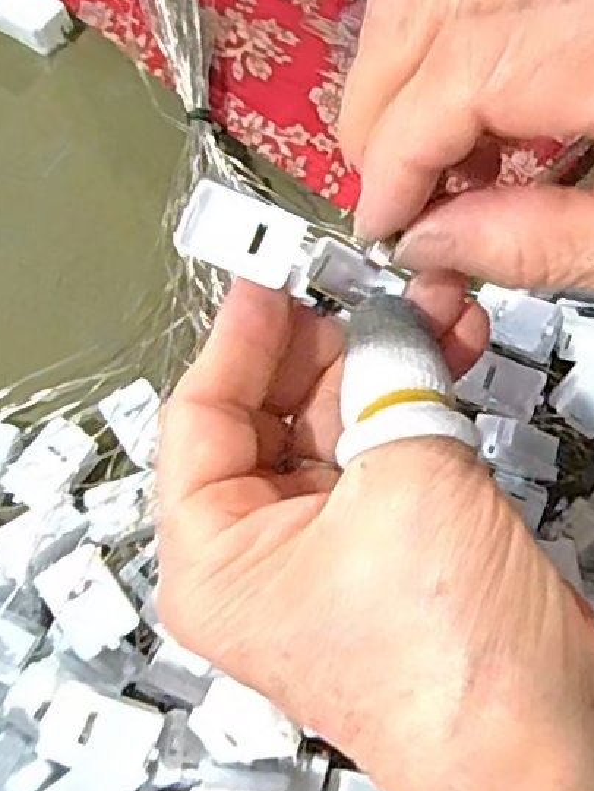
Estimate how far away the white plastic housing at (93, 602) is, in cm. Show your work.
Opposite edges: (59, 559), (113, 650)
True span ≈ 2.9 cm
Span in the image = sqrt((113 - 59)^2 + (650 - 559)^2) = 106 px
Focal length ≈ 820 px
Distance = focal length * true span / span in the image = 820 * 2.9 / 106 = 22.4 cm
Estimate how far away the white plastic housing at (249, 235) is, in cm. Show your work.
Opposite edges: (182, 211), (304, 257)
True span ≈ 3.0 cm
Span in the image = sqrt((304 - 182)^2 + (257 - 211)^2) = 130 px
Distance = focal length * true span / span in the image = 820 * 3.0 / 130 = 18.9 cm
